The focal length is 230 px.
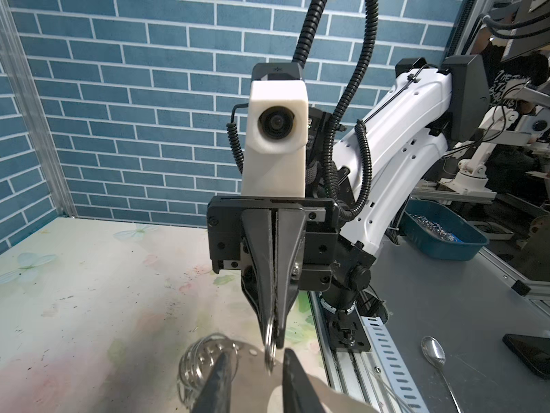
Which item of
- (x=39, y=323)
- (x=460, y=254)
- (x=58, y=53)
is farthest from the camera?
(x=460, y=254)

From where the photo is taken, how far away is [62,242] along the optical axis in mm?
519

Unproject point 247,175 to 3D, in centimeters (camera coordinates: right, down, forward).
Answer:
(-2.2, -2.1, 17.5)

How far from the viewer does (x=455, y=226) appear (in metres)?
0.780

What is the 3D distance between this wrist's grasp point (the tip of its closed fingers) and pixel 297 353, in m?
0.335

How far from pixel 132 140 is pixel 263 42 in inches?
15.73

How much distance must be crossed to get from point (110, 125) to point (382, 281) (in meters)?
0.776

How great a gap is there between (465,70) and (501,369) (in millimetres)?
455

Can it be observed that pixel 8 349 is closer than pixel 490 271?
Yes

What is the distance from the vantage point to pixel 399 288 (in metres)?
0.552

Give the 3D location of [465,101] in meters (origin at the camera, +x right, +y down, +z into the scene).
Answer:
(0.245, -0.126, 0.332)

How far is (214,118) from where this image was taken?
1.932 ft

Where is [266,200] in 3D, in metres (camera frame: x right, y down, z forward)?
(-0.008, -0.003, 0.174)

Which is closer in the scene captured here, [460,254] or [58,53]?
[58,53]

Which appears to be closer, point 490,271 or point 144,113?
point 144,113

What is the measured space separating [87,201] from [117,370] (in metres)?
0.543

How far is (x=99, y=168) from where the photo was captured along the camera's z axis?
62.0cm

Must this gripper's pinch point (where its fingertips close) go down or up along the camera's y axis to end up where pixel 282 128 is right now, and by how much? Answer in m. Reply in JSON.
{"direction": "up", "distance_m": 0.100}

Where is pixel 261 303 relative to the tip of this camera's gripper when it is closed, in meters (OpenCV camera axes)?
(0.000, -0.007, 0.030)

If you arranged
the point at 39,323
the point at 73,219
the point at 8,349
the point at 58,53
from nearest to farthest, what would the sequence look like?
the point at 8,349
the point at 39,323
the point at 58,53
the point at 73,219

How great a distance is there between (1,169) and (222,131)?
1.692 ft

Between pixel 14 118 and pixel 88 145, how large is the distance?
0.498ft

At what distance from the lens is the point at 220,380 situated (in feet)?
0.233

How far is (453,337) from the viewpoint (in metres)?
0.457

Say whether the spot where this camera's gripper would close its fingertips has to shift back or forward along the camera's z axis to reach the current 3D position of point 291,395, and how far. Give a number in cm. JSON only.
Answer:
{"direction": "back", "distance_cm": 2.5}

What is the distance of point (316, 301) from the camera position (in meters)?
0.471

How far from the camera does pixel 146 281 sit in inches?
17.82
